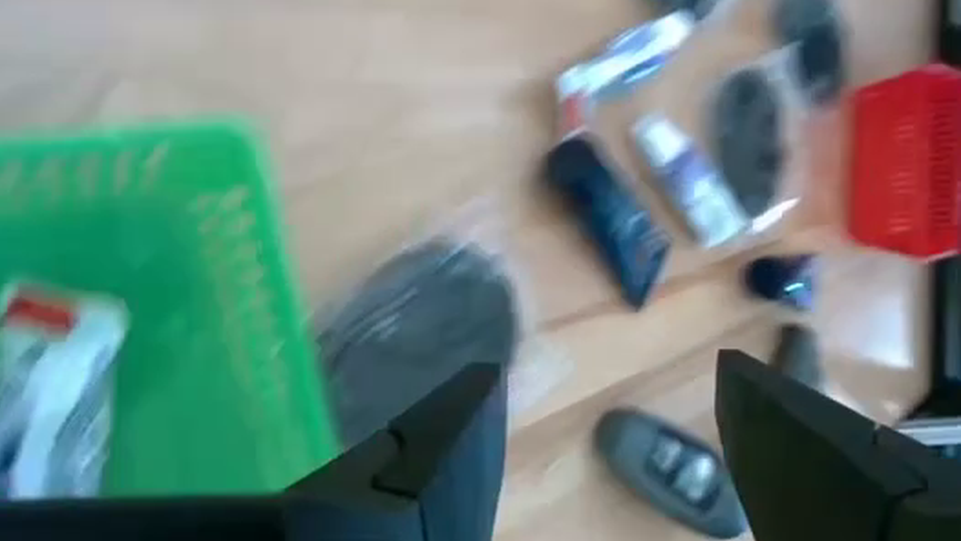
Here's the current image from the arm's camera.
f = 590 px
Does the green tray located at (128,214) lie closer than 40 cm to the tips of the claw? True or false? true
